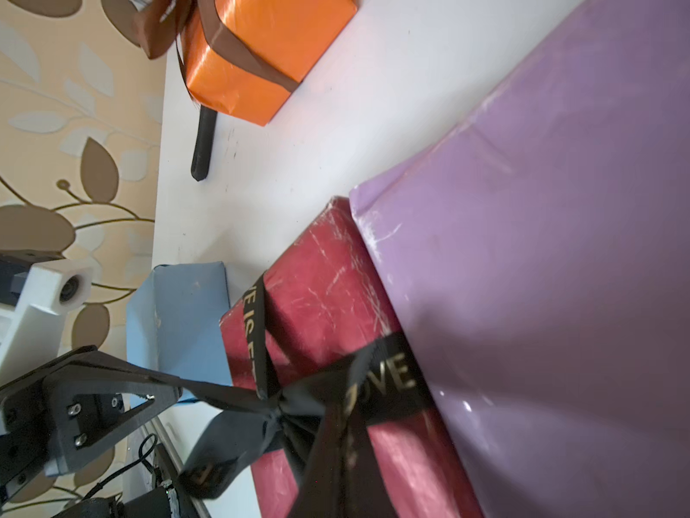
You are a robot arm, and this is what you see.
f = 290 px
Q1. Which one's nearer, pixel column 186, row 310 or pixel column 501, row 478?
A1. pixel column 501, row 478

Q2. Please estimate how far pixel column 616, row 64 lies from pixel column 286, row 339. Measure in m. Digits only.
A2. 0.144

Q3. Kindly provide the distance between pixel column 484, row 417 and pixel column 186, row 310. Measure in m. Digits only.
A3. 0.311

Q4. 0.05 metres — is pixel column 386, row 226 closer than that to the camera? Return a boolean.
A4. false

Q5. If I'm looking through this camera, how far away is pixel column 484, row 417, in m? Digits only.
A5. 0.085

Q6. Compared with pixel column 616, row 64, is pixel column 423, row 218 farther from the camera? Return a boolean.
A6. true

